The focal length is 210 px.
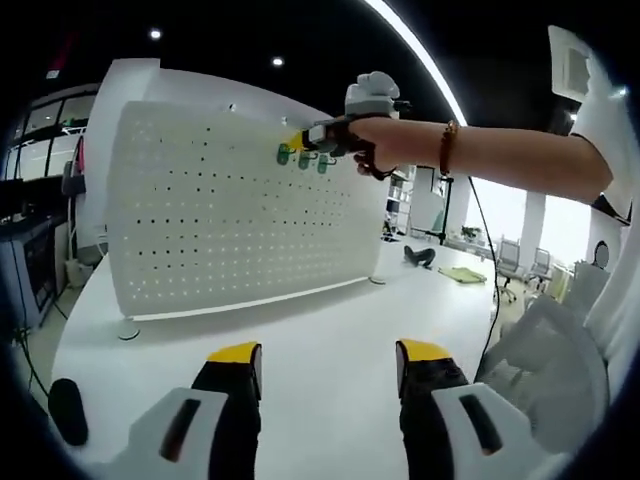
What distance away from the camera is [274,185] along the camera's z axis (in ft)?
1.275

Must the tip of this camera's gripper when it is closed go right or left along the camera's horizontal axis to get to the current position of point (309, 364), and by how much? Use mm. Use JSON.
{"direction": "left", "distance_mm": 21}

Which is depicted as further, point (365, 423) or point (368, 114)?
point (368, 114)

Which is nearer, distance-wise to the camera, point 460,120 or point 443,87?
point 443,87

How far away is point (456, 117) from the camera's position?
7.232 ft

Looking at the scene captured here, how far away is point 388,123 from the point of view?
21.5 centimetres

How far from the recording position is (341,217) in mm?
536

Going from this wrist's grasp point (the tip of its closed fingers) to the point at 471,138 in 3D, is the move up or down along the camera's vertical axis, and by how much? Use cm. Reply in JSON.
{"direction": "up", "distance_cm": 16.1}

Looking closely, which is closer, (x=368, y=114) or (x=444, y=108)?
(x=368, y=114)

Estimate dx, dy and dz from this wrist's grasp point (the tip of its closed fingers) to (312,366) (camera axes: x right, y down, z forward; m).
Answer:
(-0.016, 0.129, 0.152)

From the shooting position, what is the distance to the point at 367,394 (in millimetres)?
229

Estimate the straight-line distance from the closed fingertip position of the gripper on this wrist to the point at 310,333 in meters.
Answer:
0.263

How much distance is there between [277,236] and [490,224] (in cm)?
560.2

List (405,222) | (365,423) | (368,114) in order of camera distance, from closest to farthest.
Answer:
(365,423), (368,114), (405,222)

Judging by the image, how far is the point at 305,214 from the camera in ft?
1.501

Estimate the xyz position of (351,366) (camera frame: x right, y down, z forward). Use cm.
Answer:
(4.1, 18.7, 28.6)

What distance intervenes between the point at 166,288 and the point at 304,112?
3482 mm

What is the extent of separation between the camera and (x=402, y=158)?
0.715ft

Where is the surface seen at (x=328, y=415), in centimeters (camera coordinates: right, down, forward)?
(0.4, 20.1, 19.0)

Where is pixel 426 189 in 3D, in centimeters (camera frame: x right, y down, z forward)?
(268.4, -146.3, 501.6)

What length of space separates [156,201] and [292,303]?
0.349 m

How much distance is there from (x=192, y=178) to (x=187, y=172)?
1.4 centimetres

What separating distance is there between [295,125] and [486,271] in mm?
3135

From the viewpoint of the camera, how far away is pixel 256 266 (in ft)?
1.335

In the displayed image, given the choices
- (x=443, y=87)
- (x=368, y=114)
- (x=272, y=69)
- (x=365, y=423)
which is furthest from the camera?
(x=272, y=69)

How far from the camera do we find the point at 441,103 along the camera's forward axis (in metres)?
2.549

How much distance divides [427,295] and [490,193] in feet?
17.793
